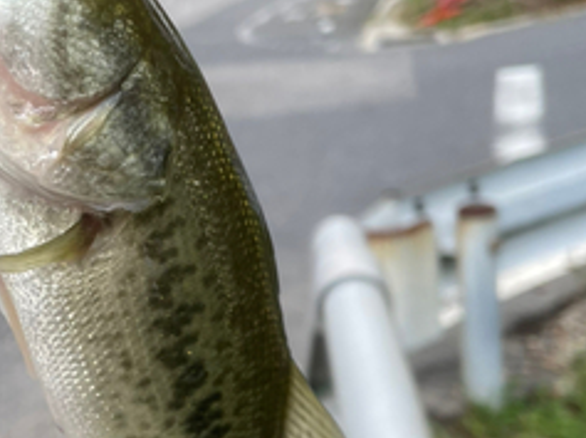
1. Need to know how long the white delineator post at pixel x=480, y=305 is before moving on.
About 65 centimeters, I think.
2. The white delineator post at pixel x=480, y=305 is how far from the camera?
Estimated at 472 centimeters.
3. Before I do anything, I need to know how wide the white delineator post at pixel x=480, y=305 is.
11 centimeters
